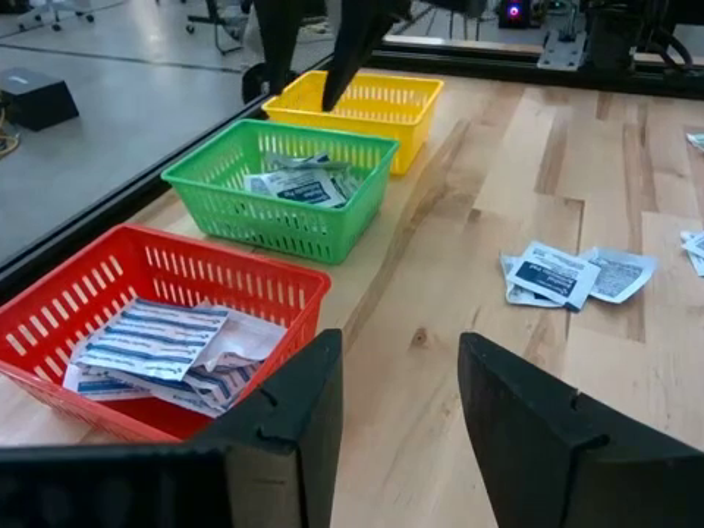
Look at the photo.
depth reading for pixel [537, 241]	14.1in.
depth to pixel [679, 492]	1.7in.
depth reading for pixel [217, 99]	118.7in.
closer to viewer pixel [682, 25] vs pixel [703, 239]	Pixel [703, 239].
